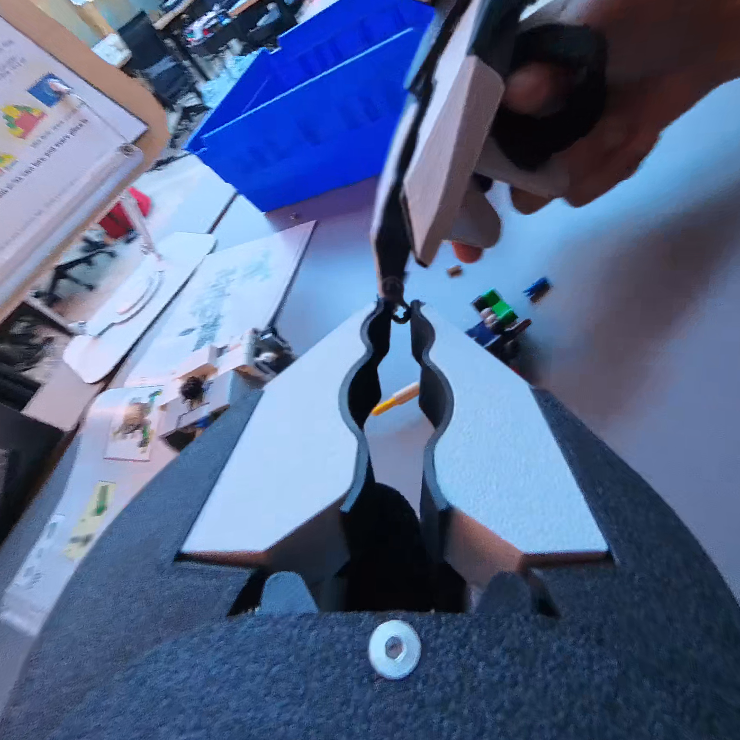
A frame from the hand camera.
What's the z-distance of the blue bin at 312,109 from the camera, in metres? roughly 0.364 metres
Determine whether the spot at 337,466 is located at a distance greater than 0.2 metres from the camera. Write 1 for yes and 0 for no. 0
Of the yellow pin at 395,397 and the table at 691,395, which is a longer way from the camera? the yellow pin
Guess how far the spot at 626,163 is from the lens. Use metres. roughly 0.192 metres
